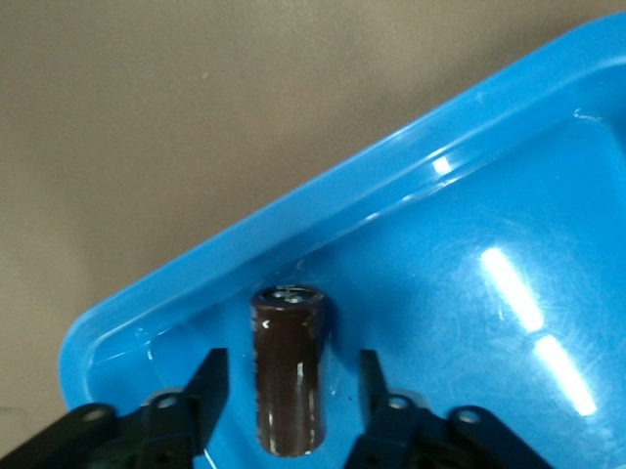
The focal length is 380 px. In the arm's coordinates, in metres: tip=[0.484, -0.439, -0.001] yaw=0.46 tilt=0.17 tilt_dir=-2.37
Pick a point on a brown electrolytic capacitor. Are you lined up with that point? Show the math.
Brown electrolytic capacitor: at (289, 342)
Going straight down, the gripper lands at: (292, 381)
Gap right in the picture ≈ 0.007 m
Gap up in the picture ≈ 0.031 m
Picture right, in the arm's axes = (cos(yaw), sin(yaw)) = (cos(0.46), sin(0.46)) = (0.896, 0.444)
Picture up, in the arm's axes = (-sin(yaw), cos(yaw)) = (-0.444, 0.896)
Move = gap right * picture right + gap up * picture up = 0.007 * (0.896, 0.444) + 0.031 * (-0.444, 0.896) = (-0.007, 0.031) m
Target = tip + move = (0.484, -0.439) + (-0.007, 0.031) = (0.477, -0.408) m
Length of the move = sqrt((-0.007)^2 + 0.031^2) = 0.032 m
Lined up (within 0.02 m)? 0.032 >= 0.02, so no
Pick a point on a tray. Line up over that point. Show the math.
Tray: at (391, 186)
Going straight down, the gripper lands at: (292, 381)
Gap right in the picture ≈ 0.040 m
Gap up in the picture ≈ 0.084 m
Picture right, in the arm's axes = (cos(yaw), sin(yaw)) = (cos(0.46), sin(0.46)) = (0.896, 0.444)
Picture up, in the arm's axes = (-sin(yaw), cos(yaw)) = (-0.444, 0.896)
Move = gap right * picture right + gap up * picture up = 0.040 * (0.896, 0.444) + 0.084 * (-0.444, 0.896) = (-0.001, 0.093) m
Target = tip + move = (0.484, -0.439) + (-0.001, 0.093) = (0.483, -0.346) m
Length of the move = sqrt((-0.001)^2 + 0.093^2) = 0.093 m
Lined up before the move (within 0.02 m)? 0.093 >= 0.02, so no
